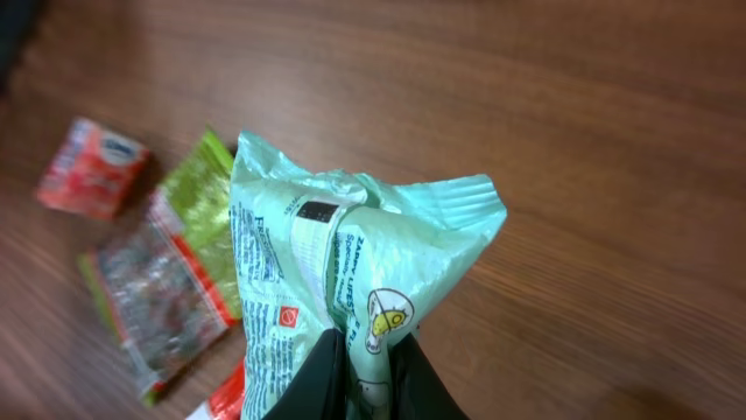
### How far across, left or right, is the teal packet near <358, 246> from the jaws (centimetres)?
0.2 cm to the left

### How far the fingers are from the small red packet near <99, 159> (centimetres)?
31.1 cm

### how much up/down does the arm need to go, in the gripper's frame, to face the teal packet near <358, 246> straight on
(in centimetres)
2.7 cm up

